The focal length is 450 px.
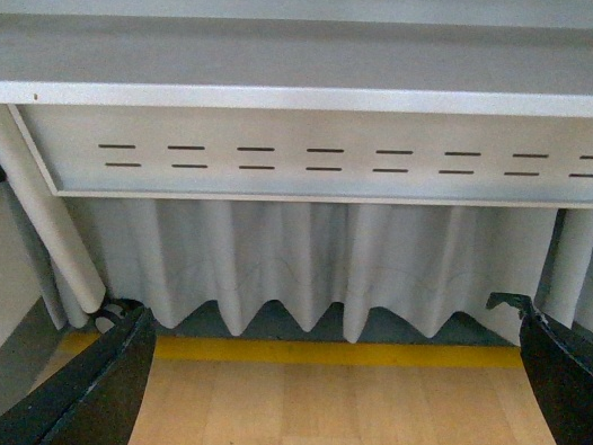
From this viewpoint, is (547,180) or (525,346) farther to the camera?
(547,180)

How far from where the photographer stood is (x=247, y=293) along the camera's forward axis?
31.92 inches

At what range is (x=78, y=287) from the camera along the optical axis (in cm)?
70.1

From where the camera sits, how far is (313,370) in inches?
31.28

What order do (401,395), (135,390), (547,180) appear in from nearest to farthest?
(135,390), (547,180), (401,395)

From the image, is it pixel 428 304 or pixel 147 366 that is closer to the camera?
pixel 147 366

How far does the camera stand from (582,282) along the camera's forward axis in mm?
737

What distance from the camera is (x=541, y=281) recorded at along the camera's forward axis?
76.2 cm

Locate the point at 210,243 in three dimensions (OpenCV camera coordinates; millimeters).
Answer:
(-142, 35, 738)

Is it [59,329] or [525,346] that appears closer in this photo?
[525,346]

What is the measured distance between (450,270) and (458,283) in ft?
0.195

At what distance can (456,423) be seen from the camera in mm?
723

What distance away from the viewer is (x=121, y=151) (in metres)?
0.564

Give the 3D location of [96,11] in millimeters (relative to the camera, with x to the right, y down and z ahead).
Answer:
(-259, -273, 568)

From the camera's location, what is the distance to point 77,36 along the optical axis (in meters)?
0.493

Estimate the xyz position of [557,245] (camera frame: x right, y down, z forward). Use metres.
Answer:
(0.429, 0.037, 0.743)

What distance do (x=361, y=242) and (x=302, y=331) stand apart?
23.9 centimetres

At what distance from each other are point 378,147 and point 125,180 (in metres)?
0.332

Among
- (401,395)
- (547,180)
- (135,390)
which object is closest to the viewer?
(135,390)

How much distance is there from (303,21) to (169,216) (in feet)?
1.247

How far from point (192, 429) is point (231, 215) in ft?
1.112

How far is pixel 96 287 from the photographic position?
73.1cm

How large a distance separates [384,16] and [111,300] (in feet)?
2.086
